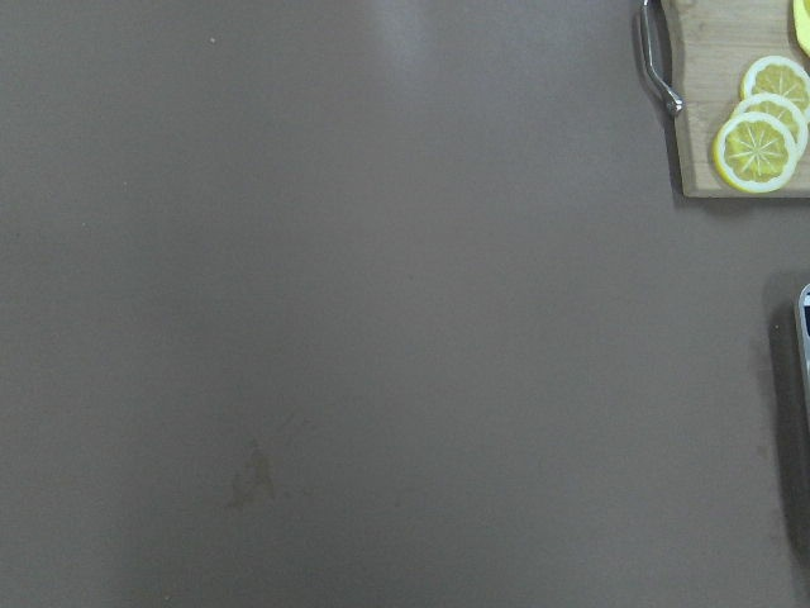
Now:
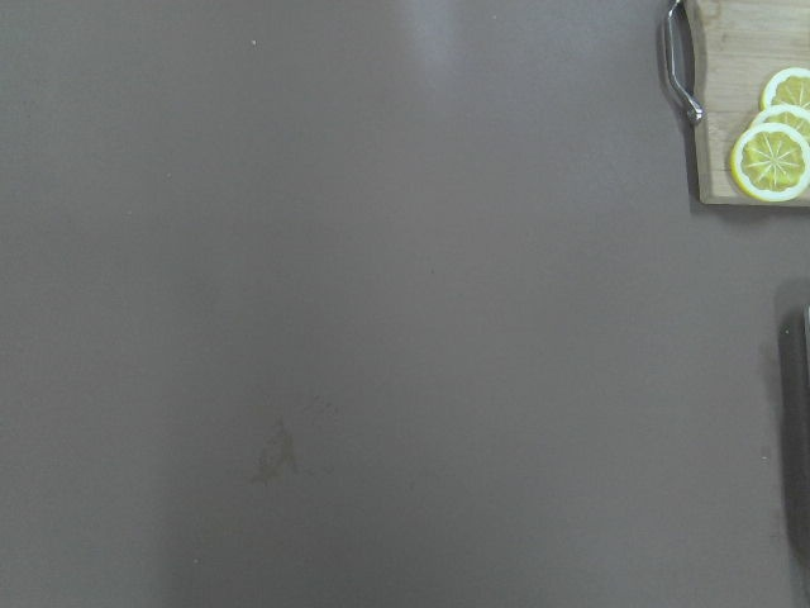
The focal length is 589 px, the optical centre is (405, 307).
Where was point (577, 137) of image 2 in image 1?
[556, 132]
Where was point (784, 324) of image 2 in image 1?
[773, 319]
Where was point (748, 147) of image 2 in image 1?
[730, 138]
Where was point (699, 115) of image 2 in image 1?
[679, 107]
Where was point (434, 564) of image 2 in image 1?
[424, 587]
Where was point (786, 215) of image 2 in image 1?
[770, 207]
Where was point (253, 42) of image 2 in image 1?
[212, 39]
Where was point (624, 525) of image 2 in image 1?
[620, 534]
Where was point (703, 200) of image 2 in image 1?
[686, 194]
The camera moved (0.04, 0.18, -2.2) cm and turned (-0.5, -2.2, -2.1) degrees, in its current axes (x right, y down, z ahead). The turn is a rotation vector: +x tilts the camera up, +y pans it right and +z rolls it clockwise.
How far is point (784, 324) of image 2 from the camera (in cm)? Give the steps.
Same point in image 1: (773, 319)
Lens distortion: small
Without the rotation = (773, 319) rotated by (0.5, 2.2, 2.1) degrees = (805, 328)
Shift in x = 805 - 784 = 21 px
Pixels from centre = 805 - 405 = 400 px
Depth = (focal length * move right - pixels from centre * move ahead) / shift = (589 * 0.04 - 400 * (-2.2)) / 21 = (23.56 - (-880)) / 21 = 903.56 / 21 = 43.0 cm
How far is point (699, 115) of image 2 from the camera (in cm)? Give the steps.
Same point in image 1: (679, 107)
Lens distortion: small
Without the rotation = (679, 107) rotated by (0.5, 2.2, 2.1) degrees = (715, 108)
Shift in x = 715 - 699 = 16 px
Pixels from centre = 715 - 405 = 310 px
Depth = (focal length * move right - pixels from centre * move ahead) / shift = (589 * 0.04 - 310 * (-2.2)) / 16 = (23.56 - (-682)) / 16 = 705.56 / 16 = 44.1 cm
